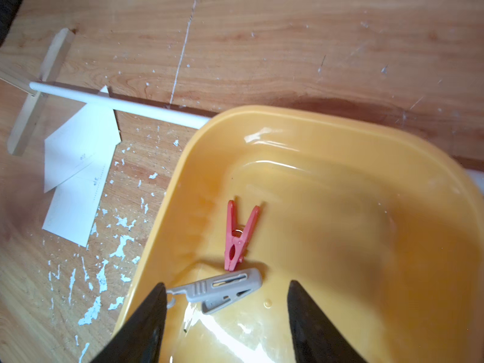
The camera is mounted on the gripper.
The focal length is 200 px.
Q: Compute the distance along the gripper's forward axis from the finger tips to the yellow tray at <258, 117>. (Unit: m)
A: approx. 0.078 metres
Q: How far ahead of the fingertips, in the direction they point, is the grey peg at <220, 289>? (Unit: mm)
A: approx. 38 millimetres
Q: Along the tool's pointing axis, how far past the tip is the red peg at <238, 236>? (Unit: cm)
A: approx. 7.8 centimetres
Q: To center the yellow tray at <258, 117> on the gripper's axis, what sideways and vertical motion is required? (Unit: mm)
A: right by 19 millimetres / up by 60 millimetres
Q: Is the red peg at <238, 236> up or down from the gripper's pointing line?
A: down
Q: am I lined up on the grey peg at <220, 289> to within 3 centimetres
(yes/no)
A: no
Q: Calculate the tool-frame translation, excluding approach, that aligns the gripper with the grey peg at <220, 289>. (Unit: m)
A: left by 0.006 metres / down by 0.050 metres
